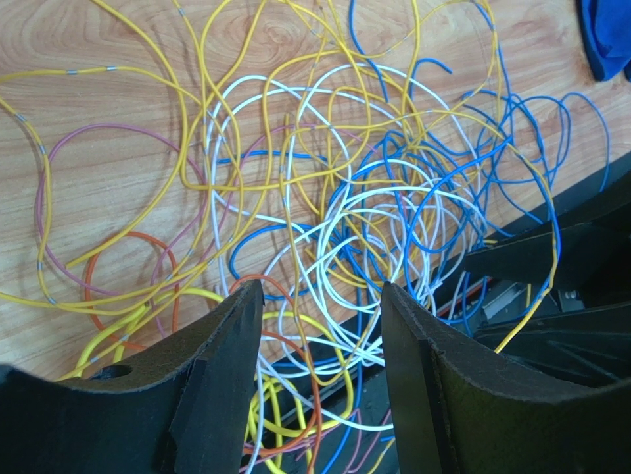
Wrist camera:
Point x=223, y=193 — depth? I need it in cm.
21.1
Give me the range from the camera to point x=209, y=427. I need it in cm.
8.0
How far from the camera would you say point x=520, y=22 is? I need it in cm.
39.3
Out of point x=135, y=206 and point x=339, y=342, which is closer in?
point x=135, y=206
If I'm looking through this camera, how far away is point x=262, y=195? I need it in cm.
21.5
